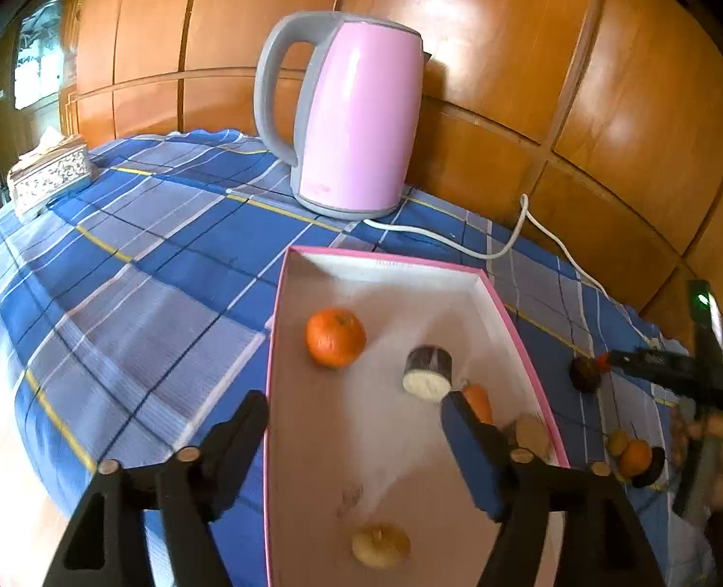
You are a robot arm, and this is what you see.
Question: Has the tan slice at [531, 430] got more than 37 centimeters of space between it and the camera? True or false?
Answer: false

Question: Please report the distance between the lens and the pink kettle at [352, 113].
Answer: Its depth is about 26.6 centimeters.

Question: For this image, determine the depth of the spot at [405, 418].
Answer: It's 18.1 centimeters away.

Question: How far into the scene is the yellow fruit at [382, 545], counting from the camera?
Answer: Depth: 10.3 centimeters.

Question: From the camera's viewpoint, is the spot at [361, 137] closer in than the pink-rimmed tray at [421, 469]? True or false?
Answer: false

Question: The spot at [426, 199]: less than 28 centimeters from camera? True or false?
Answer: false

